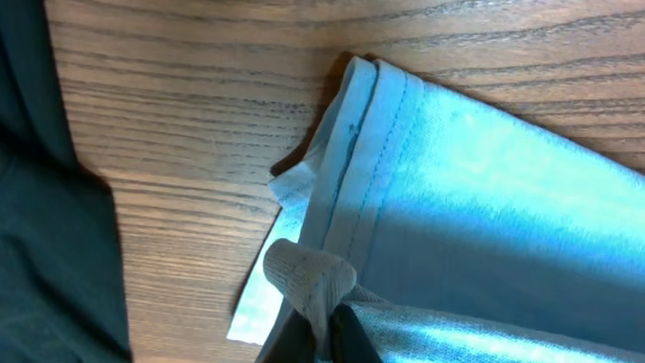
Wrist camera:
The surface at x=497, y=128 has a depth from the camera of 143 mm.
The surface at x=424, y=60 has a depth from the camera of 133 mm.
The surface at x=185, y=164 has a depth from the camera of 164 mm.
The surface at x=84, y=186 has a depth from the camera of 166 mm.
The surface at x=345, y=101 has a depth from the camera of 136 mm.
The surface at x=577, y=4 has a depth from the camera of 120 mm.
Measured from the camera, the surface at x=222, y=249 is 196 mm away.
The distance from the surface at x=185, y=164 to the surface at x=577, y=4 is 151 mm.
